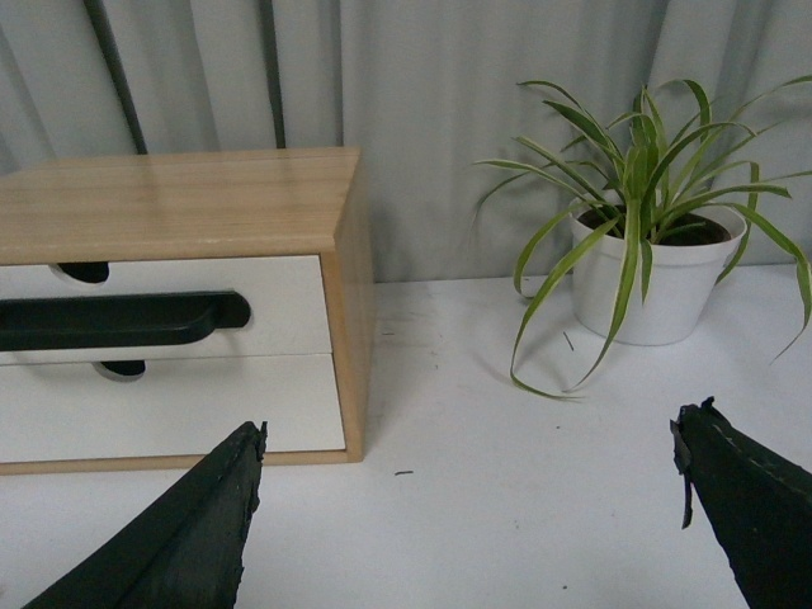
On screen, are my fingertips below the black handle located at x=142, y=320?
yes
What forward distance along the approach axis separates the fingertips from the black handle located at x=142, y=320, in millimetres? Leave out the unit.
204
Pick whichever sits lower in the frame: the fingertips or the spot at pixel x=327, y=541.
the spot at pixel x=327, y=541
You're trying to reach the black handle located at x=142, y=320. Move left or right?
left
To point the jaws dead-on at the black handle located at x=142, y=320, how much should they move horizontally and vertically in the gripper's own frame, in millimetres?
left by 180, down by 100
